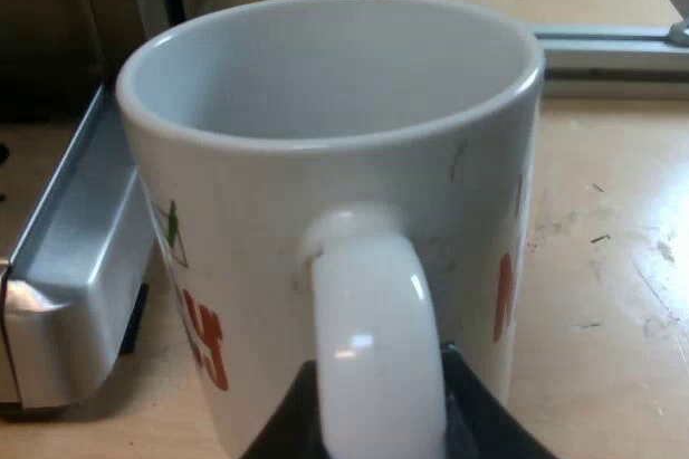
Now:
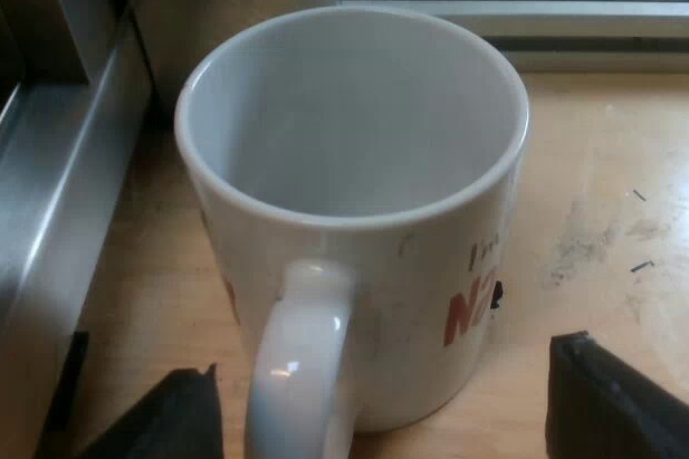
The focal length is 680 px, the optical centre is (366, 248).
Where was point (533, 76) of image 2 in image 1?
hidden
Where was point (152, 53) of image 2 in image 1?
hidden
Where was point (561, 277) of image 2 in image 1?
[535, 246]
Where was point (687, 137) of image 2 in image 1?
[637, 147]
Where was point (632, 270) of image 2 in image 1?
[592, 241]
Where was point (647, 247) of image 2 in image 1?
[604, 225]
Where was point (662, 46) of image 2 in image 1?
[615, 76]
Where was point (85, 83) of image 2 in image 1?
hidden
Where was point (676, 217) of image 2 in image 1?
[627, 204]
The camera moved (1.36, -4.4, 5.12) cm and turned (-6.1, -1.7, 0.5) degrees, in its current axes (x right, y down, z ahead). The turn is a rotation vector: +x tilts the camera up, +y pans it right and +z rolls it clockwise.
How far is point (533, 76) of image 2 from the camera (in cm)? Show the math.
Match in image 1: hidden, so can't triangulate
Depth by eye ≈ 32.0 cm
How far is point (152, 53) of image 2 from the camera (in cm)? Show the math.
Match in image 1: hidden, so can't triangulate
Depth by eye ≈ 27.2 cm
